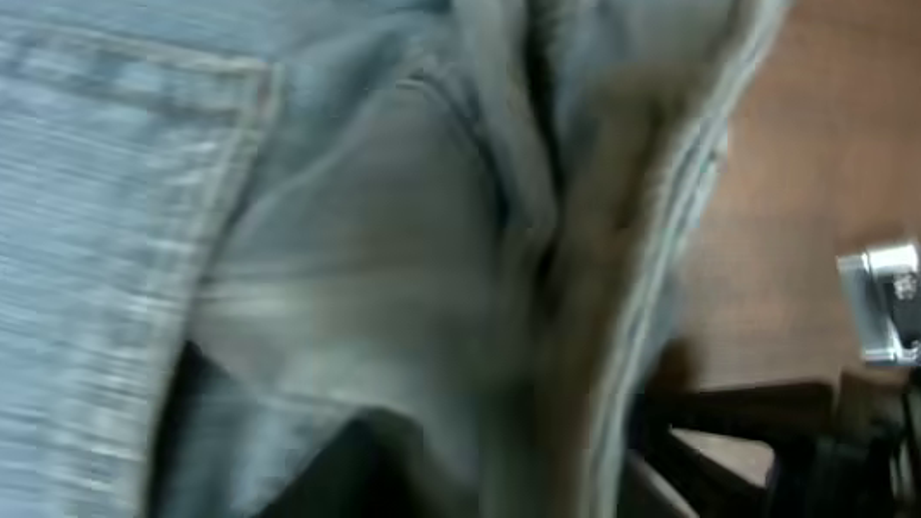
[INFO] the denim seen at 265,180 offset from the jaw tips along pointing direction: 8.7 centimeters
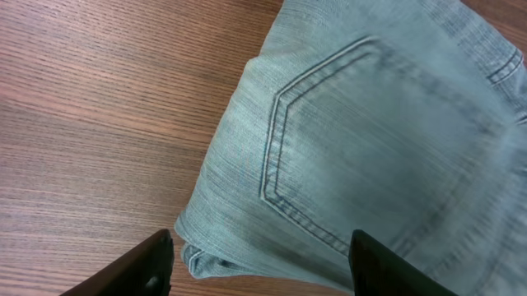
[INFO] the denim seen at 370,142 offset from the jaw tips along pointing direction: 12.0 centimeters
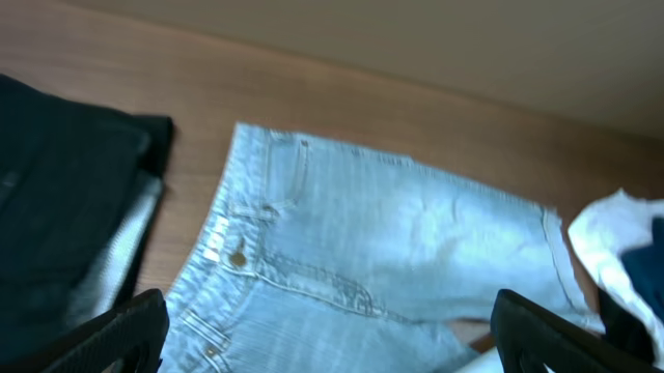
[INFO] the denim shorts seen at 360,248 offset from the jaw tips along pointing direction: 27.8 centimeters
